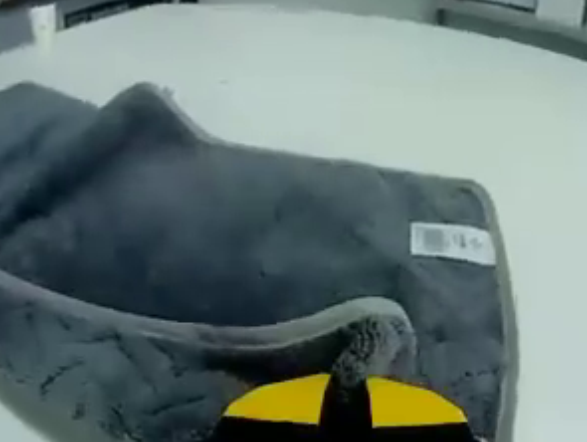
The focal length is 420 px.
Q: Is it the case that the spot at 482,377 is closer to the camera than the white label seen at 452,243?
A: yes
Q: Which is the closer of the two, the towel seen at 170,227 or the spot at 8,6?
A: the towel seen at 170,227
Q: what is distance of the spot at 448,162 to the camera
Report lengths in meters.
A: approximately 0.332 metres
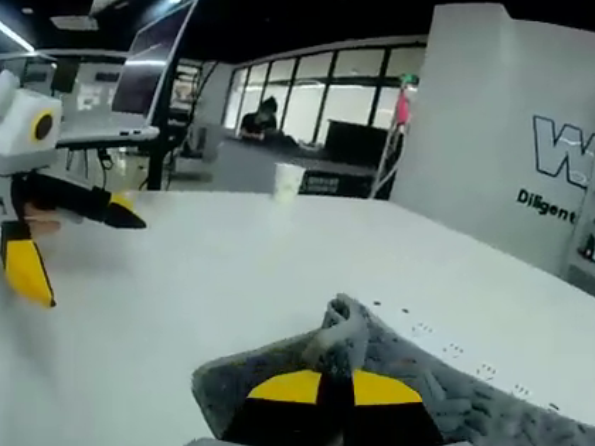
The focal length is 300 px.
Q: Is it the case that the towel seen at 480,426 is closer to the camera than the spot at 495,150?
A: yes
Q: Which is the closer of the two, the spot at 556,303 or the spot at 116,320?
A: the spot at 116,320
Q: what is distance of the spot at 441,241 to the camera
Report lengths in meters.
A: approximately 0.667 metres
